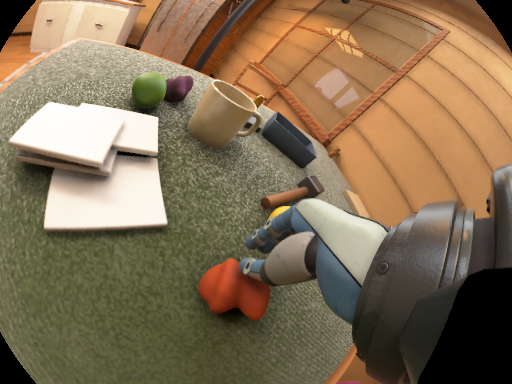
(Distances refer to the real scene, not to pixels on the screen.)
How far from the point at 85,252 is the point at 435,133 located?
1241mm

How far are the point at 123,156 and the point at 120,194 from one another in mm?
52

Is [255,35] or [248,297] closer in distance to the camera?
[248,297]

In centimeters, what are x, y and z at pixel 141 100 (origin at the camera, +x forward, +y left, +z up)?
(20.4, 17.5, 14.0)

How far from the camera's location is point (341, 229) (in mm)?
63

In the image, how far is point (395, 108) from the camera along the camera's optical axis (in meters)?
0.723

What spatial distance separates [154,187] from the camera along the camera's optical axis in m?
0.168

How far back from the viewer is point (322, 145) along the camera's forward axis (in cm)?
103.1

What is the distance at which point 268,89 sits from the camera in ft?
5.241

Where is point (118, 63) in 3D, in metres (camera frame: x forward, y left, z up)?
(0.242, 0.324, 0.303)

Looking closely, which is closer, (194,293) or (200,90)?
(194,293)

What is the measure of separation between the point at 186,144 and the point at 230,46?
349.9cm

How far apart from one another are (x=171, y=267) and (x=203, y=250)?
0.041 meters

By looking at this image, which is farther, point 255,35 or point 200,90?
point 255,35

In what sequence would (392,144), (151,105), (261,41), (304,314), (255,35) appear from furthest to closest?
(255,35), (261,41), (392,144), (151,105), (304,314)

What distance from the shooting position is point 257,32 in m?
1.998

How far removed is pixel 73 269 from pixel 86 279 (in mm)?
15

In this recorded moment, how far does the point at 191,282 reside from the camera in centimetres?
14.5

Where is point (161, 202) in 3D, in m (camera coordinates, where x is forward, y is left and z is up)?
(0.165, 0.098, -0.011)

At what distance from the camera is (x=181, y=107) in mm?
300

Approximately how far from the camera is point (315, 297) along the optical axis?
9.19 inches

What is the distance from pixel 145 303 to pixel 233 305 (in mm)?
77

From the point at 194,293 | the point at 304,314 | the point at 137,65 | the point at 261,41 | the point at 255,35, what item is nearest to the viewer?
the point at 194,293
